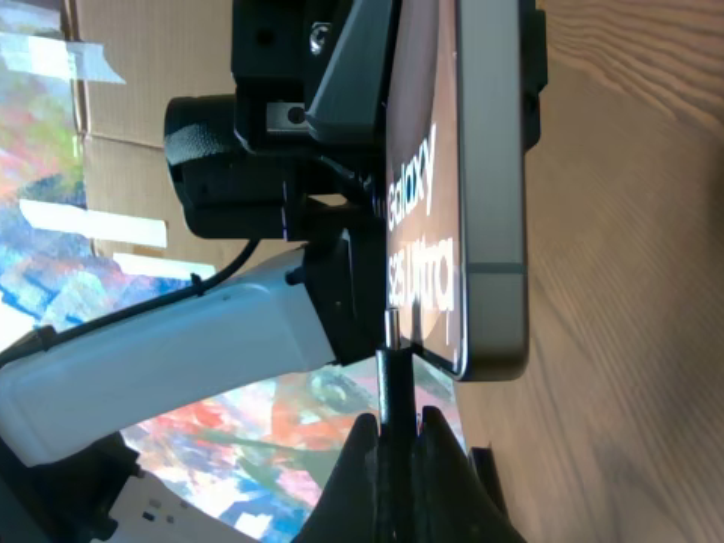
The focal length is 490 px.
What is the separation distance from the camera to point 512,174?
0.200ft

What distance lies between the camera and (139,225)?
32.57 inches

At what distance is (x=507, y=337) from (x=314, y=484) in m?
1.239

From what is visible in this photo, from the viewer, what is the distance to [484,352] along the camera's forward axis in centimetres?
6.2

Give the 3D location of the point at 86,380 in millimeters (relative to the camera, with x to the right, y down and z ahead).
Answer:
(-145, 58, 265)

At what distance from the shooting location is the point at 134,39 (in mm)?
679

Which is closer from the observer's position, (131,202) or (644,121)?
(644,121)

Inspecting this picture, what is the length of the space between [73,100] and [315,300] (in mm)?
674

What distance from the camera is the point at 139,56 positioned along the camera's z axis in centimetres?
68.9

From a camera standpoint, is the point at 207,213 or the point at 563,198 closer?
the point at 207,213

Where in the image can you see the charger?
(395, 374)

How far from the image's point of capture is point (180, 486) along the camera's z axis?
121.0cm

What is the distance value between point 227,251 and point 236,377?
0.609 m

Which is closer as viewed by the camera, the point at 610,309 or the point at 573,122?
the point at 610,309

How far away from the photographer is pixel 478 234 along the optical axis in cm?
6.1

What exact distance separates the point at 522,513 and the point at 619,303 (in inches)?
8.86

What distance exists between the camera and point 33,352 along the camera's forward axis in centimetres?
27.9

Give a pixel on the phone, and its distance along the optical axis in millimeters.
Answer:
[489,180], 61 millimeters

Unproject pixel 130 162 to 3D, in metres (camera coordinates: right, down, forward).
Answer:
(-0.356, -0.169, 0.770)
